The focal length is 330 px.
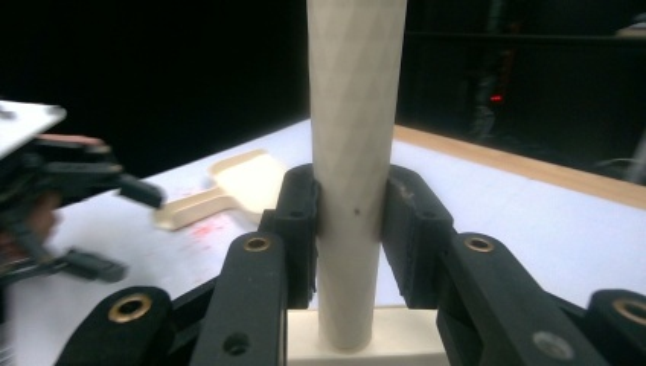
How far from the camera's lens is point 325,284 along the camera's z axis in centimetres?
10.9

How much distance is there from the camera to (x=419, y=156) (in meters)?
0.47

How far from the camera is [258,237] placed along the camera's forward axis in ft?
0.24

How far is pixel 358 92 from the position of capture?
0.08 metres

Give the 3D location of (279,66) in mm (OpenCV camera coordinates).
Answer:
(-175, -475, 1351)

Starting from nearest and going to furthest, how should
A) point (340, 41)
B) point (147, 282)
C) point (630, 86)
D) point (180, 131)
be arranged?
point (340, 41) < point (147, 282) < point (180, 131) < point (630, 86)

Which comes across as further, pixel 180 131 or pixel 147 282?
pixel 180 131

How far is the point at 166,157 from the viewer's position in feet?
3.63

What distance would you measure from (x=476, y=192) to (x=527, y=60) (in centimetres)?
164.1

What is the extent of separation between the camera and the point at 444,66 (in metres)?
1.43

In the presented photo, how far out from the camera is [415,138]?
57.5cm

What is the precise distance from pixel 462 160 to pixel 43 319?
0.48 metres

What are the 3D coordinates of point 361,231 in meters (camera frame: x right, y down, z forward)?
(0.011, 0.014, 0.095)

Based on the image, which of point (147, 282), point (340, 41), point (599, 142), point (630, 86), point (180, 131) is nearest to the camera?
point (340, 41)

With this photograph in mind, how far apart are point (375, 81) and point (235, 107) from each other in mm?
1246

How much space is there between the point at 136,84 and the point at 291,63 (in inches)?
24.94

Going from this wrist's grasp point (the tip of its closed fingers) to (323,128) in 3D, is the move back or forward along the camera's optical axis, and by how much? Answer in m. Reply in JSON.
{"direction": "back", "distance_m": 0.027}

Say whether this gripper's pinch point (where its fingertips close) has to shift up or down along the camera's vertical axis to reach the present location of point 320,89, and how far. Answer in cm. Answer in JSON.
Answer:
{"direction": "up", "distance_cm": 3.0}

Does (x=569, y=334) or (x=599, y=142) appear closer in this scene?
(x=569, y=334)

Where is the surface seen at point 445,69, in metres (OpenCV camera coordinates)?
(0.539, -0.496, 1.444)

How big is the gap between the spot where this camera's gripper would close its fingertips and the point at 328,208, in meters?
0.02

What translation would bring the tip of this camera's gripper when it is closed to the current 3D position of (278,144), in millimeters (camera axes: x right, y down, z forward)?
(-83, -71, 442)

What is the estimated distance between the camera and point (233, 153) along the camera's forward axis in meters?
0.53

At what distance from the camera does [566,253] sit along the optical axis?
0.29m

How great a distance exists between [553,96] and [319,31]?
1899 millimetres

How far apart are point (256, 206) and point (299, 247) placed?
0.32 m
